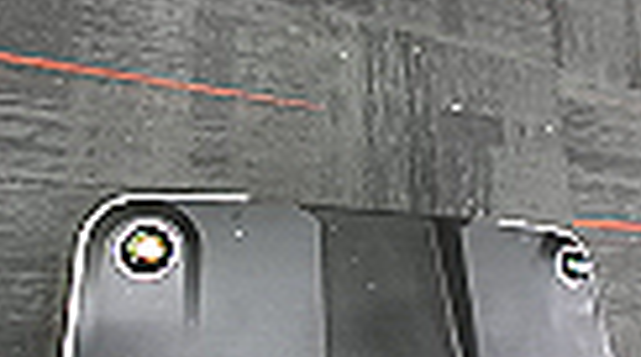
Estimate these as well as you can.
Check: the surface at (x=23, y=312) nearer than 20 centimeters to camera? no
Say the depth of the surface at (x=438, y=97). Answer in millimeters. Looking through the camera, the surface at (x=438, y=97) is about 971 millimeters away.
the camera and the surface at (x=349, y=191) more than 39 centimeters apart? yes
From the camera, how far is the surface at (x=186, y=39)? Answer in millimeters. The range from the camera to the surface at (x=186, y=39) is 784 millimeters.
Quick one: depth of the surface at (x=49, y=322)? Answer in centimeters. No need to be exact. The z-distance from the camera to the surface at (x=49, y=322) is 62 centimeters.
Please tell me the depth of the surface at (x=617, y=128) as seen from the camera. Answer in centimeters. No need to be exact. Measured from the camera, the surface at (x=617, y=128) is 118 centimeters away.
